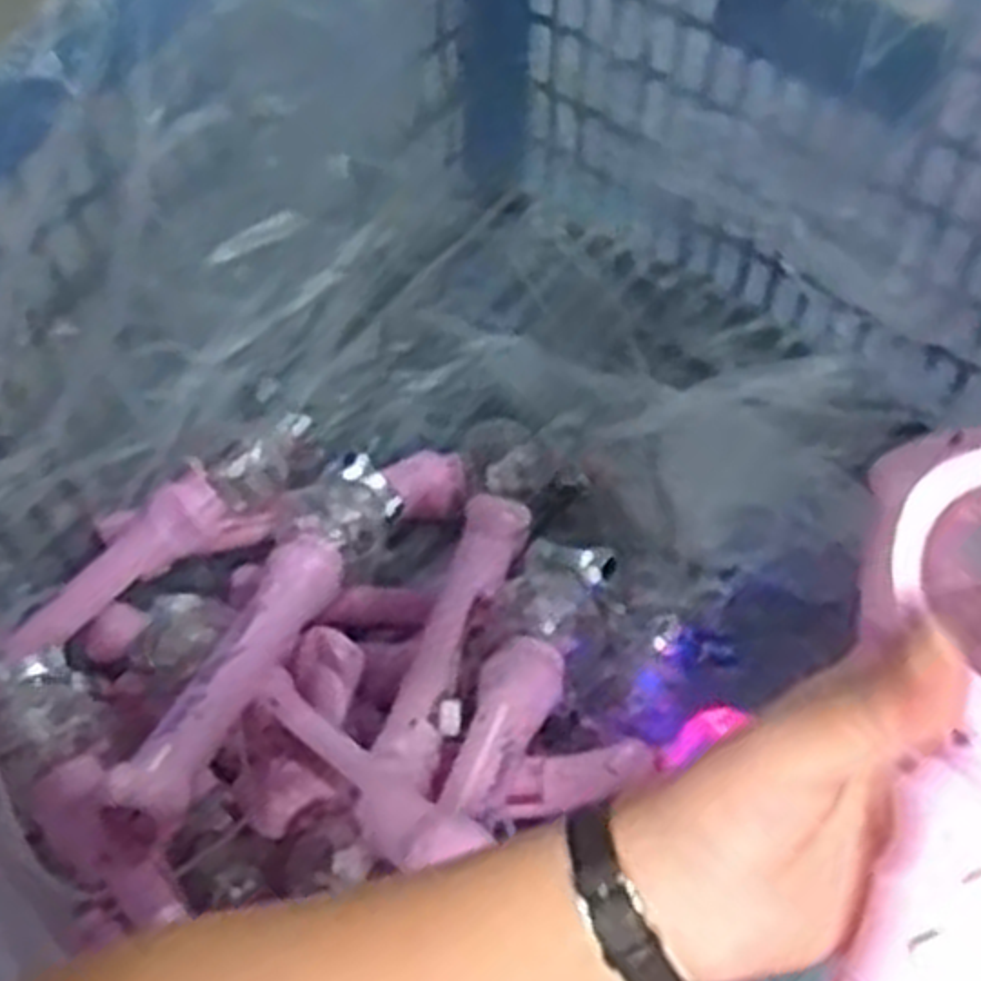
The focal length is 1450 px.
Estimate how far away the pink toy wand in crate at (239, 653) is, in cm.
95.3
